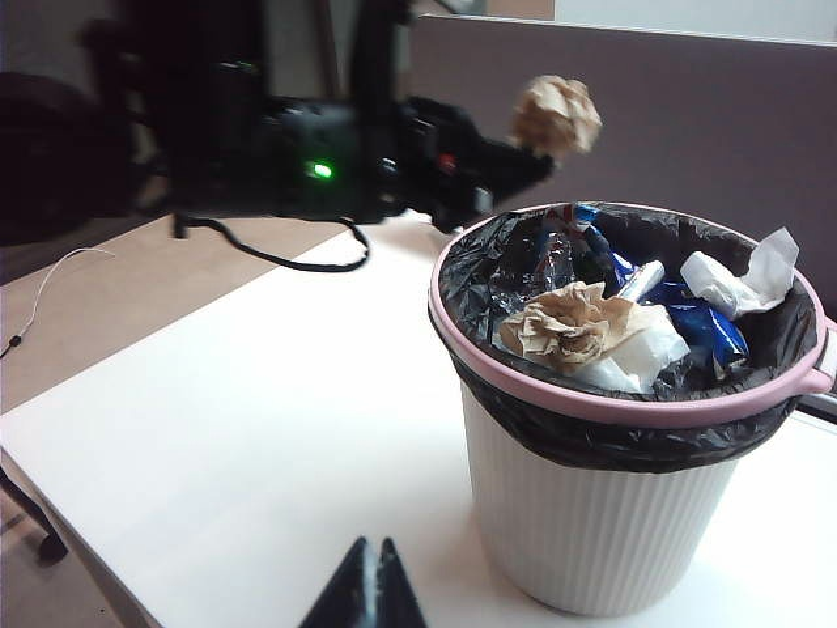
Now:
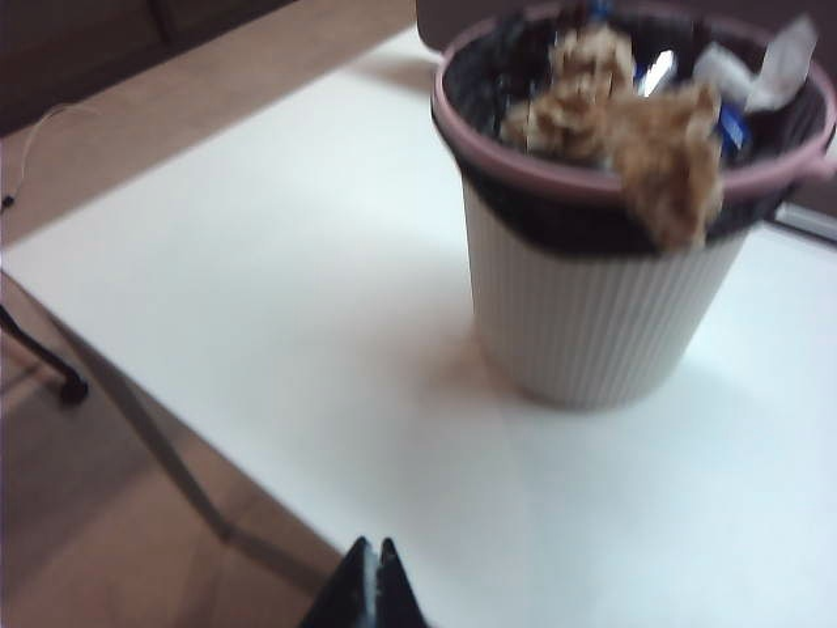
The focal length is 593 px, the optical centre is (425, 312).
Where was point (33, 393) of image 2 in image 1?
[11, 548]
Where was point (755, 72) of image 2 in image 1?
[742, 273]
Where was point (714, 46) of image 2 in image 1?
[699, 248]
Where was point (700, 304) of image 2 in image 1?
[710, 505]
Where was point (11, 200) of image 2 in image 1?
[18, 340]
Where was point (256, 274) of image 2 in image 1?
[249, 444]
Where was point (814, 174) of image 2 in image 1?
[812, 388]
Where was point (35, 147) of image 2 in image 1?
[49, 289]
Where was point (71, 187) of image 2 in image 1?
[78, 330]
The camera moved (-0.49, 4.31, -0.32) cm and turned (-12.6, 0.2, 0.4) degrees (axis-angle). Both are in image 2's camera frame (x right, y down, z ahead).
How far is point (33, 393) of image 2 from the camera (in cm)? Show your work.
In image 1: (11, 548)
Lens distortion: small
With the camera's turn undone = (11, 548) rotated by (12.6, -0.2, -0.4) degrees = (34, 410)
Shift in y = 410 - 393 = 17 px
Pixels from centre = 410 - 312 = 98 px
Depth = (focal length · move down - pixels from centre · move ahead) / shift = (593 · 4.31 - 98 · (-0.32)) / 17 = (2555.83 - (-31.36)) / 17 = 2587.19 / 17 = 152.2 cm
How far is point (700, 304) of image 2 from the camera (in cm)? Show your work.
In image 1: (710, 505)
Lens distortion: small
With the camera's turn undone = (710, 505) rotated by (12.6, -0.2, -0.4) degrees = (696, 366)
Shift in y = 366 - 304 = 62 px
Pixels from centre = 366 - 312 = 54 px
Depth = (focal length · move down - pixels from centre · move ahead) / shift = (593 · 4.31 - 54 · (-0.32)) / 62 = (2555.83 - (-17.28)) / 62 = 2573.11 / 62 = 41.5 cm
